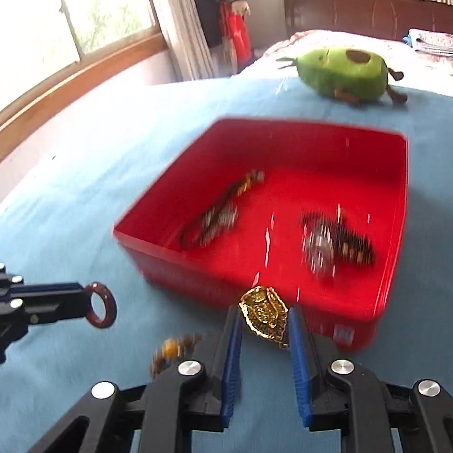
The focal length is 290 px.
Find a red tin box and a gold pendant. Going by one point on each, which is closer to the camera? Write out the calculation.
Red tin box: pixel (323, 167), depth ≈ 36.8 cm
Gold pendant: pixel (265, 312), depth ≈ 12.6 cm
Compare the depths: 12.6 < 36.8
Answer: gold pendant
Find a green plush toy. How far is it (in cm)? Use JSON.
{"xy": [353, 76], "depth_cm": 44.1}
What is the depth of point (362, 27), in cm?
191.3
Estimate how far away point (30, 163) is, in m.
1.047
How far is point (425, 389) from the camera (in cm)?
6.3
